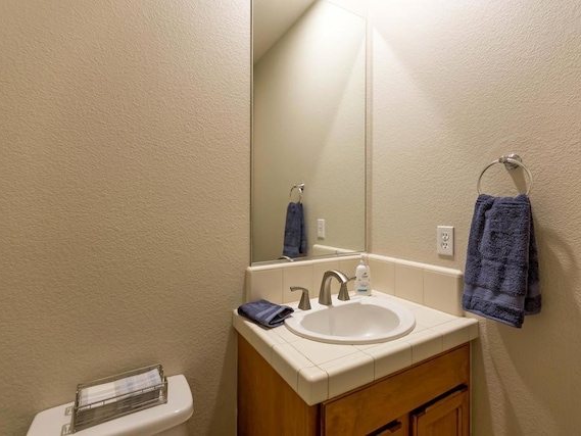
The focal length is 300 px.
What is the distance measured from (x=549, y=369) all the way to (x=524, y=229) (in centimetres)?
41

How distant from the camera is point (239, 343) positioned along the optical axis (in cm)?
117

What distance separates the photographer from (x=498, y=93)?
938 millimetres

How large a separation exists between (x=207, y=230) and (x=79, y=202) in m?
0.39

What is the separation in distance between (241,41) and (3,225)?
0.98 m

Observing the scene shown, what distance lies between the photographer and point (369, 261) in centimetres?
145

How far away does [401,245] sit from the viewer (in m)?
1.30

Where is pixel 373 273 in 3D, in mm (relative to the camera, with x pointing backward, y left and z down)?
(-1428, -401, 266)

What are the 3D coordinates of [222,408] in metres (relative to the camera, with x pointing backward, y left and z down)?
(-1.17, 0.26, 0.73)

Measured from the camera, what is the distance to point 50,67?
913 millimetres

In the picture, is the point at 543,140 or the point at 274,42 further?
the point at 274,42

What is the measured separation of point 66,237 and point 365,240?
3.87 feet

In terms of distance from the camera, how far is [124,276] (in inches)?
39.6

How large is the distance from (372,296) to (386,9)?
1317 mm

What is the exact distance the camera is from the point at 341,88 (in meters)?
1.50

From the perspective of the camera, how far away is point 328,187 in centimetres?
148

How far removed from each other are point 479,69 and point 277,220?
927 millimetres

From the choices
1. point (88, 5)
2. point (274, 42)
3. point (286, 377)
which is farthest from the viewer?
point (274, 42)

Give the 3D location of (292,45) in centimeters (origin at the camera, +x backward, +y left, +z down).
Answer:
(-139, -1, -80)

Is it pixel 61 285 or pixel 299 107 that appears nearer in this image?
pixel 61 285

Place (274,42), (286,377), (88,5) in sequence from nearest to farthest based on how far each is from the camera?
(286,377), (88,5), (274,42)

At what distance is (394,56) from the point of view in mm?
1317

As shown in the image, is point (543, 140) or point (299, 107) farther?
point (299, 107)
